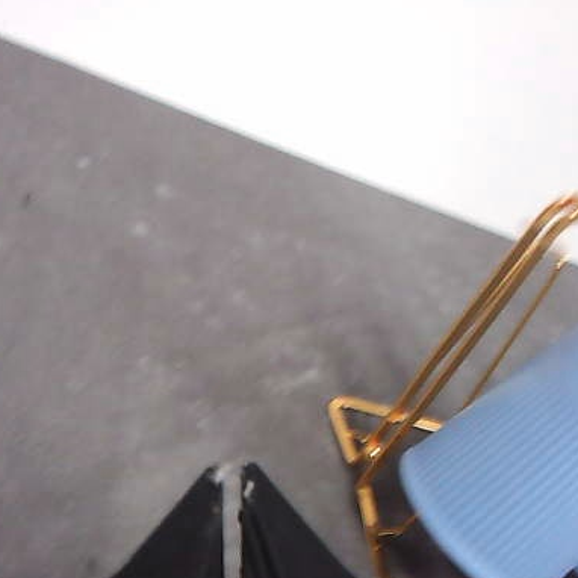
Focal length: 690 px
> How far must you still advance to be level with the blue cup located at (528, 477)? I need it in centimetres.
12.8 cm
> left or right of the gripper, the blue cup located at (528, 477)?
right
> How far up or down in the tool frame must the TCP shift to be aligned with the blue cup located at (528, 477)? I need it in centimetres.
8.1 cm down
